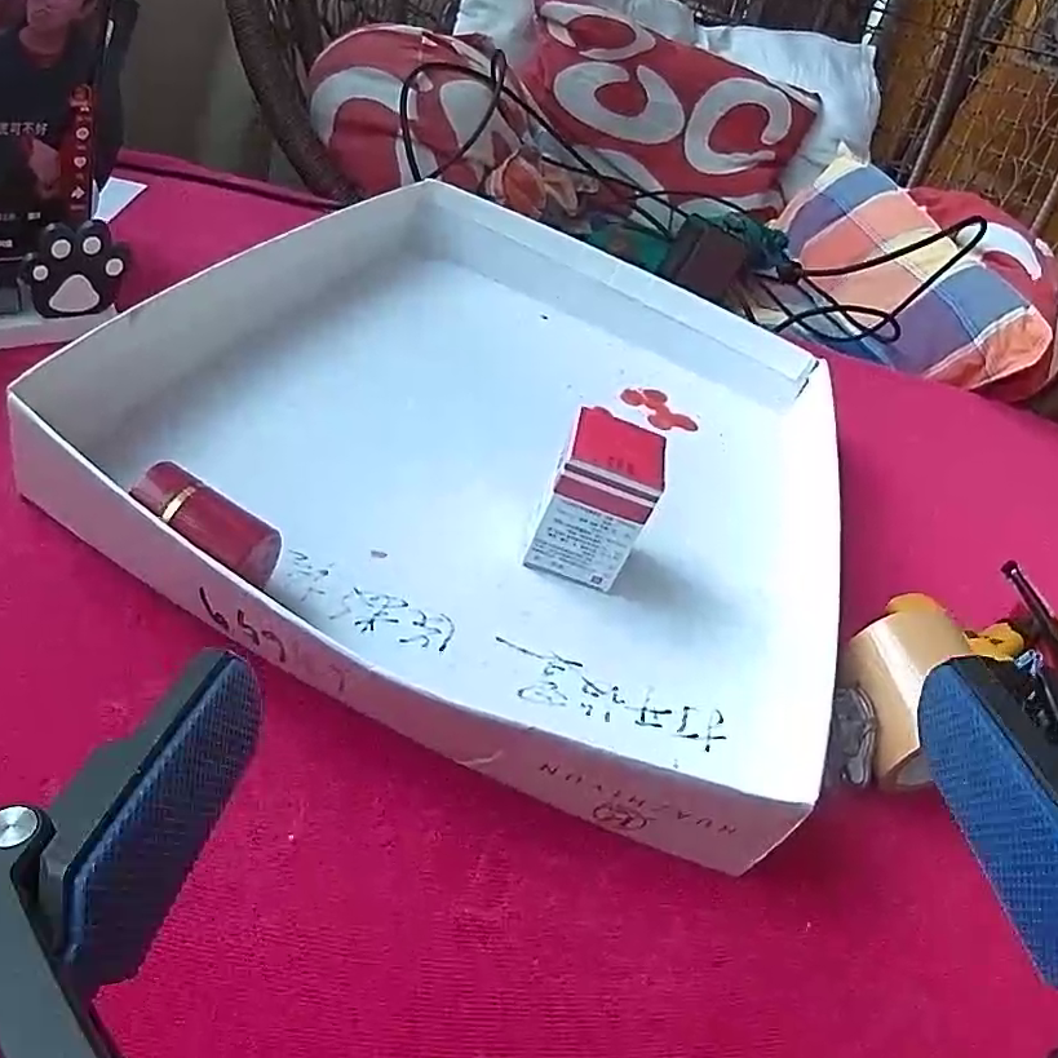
[request] To slide the red cylinder at (206, 513) until it touches the white box lid, which way, left or right, must the red cylinder at (206, 513) be pushed as seen in the image?
A. left
B. right
[reply] B
[request] For an arm entering from the right edge of the camera's view, which of the white box lid or the red cylinder at (206, 513) is first in line?
A. the red cylinder
B. the white box lid
[reply] B
